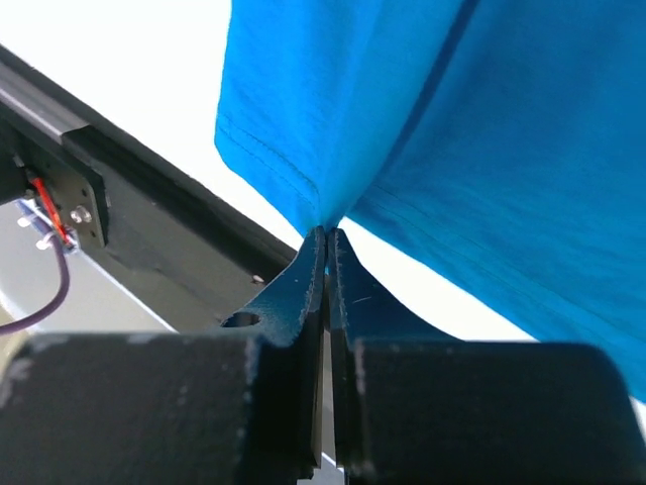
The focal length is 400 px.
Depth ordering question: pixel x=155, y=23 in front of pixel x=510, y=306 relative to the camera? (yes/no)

No.

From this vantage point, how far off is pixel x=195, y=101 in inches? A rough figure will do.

7 inches.

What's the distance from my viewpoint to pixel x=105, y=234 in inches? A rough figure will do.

11 inches.

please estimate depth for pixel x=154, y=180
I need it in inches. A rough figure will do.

9 inches.

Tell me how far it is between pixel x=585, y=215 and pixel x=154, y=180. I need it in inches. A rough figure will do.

9 inches.

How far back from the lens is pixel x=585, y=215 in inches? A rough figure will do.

4 inches.

